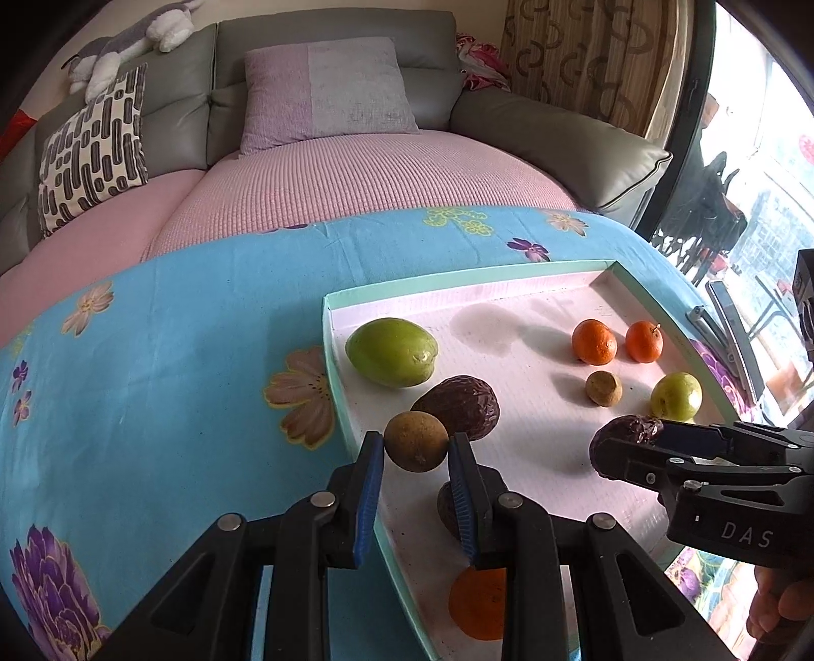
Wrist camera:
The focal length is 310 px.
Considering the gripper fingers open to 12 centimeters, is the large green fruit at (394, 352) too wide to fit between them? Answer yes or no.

no

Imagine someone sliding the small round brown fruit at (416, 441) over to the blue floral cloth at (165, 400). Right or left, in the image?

left

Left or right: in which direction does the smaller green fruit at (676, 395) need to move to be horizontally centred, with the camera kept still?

left

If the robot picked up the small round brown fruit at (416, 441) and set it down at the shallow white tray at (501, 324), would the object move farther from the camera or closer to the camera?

farther

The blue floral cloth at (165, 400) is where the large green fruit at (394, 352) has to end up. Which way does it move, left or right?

left

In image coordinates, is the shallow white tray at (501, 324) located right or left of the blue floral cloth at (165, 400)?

right

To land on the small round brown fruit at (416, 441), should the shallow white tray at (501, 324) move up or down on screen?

down

